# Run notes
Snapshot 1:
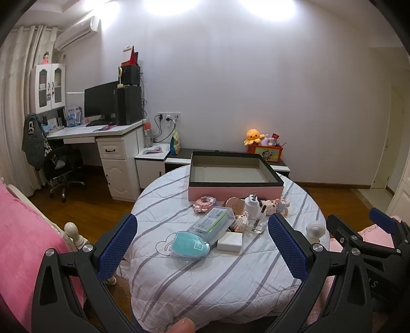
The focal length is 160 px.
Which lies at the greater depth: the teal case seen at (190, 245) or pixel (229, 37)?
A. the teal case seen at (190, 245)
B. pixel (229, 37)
B. pixel (229, 37)
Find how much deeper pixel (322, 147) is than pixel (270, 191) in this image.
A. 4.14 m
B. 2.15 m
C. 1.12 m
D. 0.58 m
C. 1.12 m
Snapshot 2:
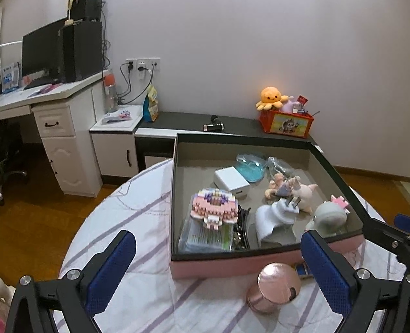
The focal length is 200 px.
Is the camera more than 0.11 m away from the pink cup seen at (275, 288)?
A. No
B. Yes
B. Yes
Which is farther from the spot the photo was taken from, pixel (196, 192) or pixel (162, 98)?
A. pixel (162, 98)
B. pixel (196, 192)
A. pixel (162, 98)
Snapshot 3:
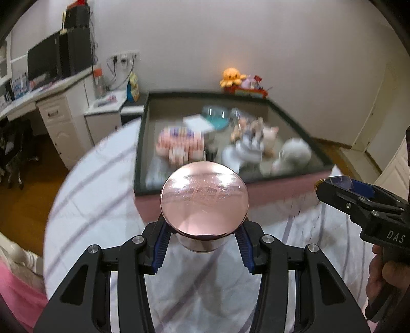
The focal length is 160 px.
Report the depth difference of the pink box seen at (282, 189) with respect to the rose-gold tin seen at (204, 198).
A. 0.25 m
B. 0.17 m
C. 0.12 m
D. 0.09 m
D. 0.09 m
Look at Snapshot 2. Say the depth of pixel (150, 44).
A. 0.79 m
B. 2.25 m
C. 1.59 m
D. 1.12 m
D. 1.12 m
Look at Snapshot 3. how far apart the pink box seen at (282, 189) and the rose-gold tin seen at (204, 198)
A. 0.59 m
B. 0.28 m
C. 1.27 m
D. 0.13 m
D. 0.13 m
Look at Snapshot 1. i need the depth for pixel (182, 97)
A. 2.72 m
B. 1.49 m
B. 1.49 m
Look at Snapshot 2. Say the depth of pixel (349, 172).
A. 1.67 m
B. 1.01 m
A. 1.67 m
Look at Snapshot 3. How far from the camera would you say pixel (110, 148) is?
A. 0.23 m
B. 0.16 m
A. 0.23 m
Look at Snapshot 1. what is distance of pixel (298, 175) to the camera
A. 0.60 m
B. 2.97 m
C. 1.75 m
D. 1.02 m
C. 1.75 m
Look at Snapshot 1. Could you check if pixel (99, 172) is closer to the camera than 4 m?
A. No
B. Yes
B. Yes
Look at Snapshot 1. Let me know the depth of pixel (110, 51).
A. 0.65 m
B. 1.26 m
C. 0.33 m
B. 1.26 m
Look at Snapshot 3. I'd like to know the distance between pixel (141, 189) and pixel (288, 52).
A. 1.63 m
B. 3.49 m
A. 1.63 m
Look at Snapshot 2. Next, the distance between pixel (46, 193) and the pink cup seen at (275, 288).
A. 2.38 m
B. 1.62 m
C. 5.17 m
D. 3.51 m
B. 1.62 m
